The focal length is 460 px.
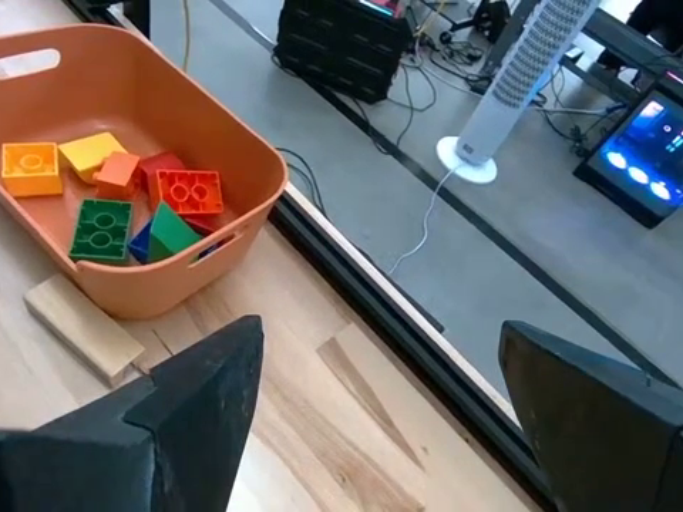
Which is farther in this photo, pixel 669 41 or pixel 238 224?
pixel 669 41

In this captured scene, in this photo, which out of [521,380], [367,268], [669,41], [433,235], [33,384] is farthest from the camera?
[669,41]

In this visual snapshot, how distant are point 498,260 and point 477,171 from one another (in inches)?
19.73

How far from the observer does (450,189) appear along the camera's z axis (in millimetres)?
1928

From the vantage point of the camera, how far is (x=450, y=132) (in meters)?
2.19

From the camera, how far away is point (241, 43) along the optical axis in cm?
211.2

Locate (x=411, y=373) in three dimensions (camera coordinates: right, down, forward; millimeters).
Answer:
(51, 85, 335)

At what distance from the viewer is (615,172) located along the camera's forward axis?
2257 mm

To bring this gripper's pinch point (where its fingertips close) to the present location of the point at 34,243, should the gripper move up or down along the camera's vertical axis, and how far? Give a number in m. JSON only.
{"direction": "up", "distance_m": 0.027}

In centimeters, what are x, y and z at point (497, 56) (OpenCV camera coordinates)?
(86.5, -111.0, 256.6)

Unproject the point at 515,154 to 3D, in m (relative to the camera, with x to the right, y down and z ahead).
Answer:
(0.851, -0.496, 2.258)

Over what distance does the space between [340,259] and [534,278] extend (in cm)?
157.2

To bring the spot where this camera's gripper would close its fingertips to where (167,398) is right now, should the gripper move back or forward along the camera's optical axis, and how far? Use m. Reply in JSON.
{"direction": "back", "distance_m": 0.043}

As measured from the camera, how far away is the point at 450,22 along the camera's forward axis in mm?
2761

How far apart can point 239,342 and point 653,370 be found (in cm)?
194.9

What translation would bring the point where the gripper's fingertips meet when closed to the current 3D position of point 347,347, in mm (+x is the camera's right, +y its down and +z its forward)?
(-6, 46, 223)

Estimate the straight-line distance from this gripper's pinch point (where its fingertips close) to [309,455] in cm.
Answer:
19.9

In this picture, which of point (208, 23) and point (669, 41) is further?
point (669, 41)

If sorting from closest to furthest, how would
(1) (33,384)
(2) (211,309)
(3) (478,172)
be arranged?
(1) (33,384) < (2) (211,309) < (3) (478,172)

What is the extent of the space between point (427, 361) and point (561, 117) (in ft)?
9.22

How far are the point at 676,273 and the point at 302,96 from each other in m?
1.83

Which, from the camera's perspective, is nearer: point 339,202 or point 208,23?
point 339,202

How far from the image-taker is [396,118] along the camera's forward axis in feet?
6.99

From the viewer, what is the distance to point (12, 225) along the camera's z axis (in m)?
0.31

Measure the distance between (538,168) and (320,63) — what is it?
3.772ft

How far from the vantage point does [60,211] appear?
322 millimetres

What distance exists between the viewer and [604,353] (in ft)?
5.29
